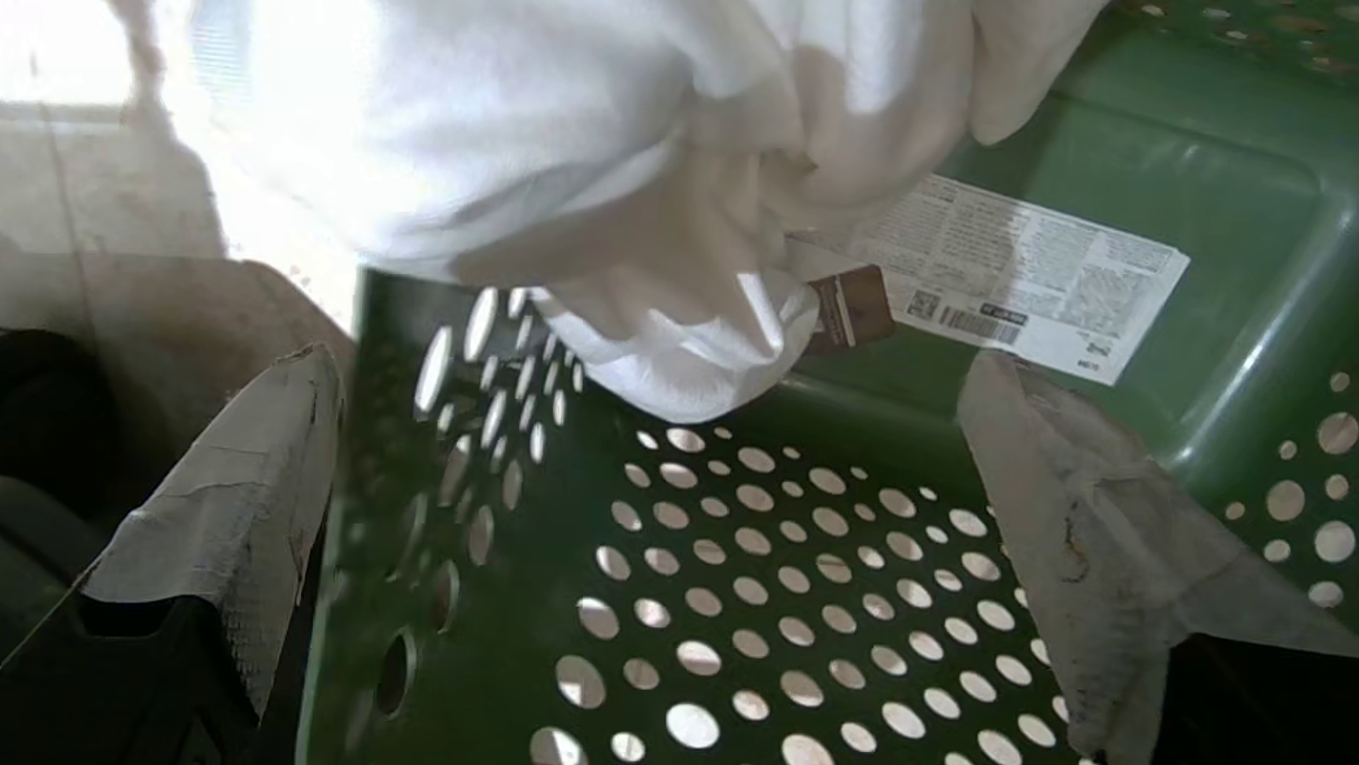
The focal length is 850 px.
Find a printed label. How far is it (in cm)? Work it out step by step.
Location: (1024, 278)
Edges: (858, 231), (1153, 320)
Apparent size = √((1153 − 858)² + (320 − 231)²) = 308 px
Physical size ≈ 14.2 cm
Distance = focal length × physical size ÷ apparent size = 850 × 14.2 ÷ 308 = 39.2 cm
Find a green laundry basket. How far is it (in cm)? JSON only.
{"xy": [791, 669], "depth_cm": 29.7}
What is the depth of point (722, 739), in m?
0.267
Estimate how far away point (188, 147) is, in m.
0.418
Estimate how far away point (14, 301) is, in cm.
47.2
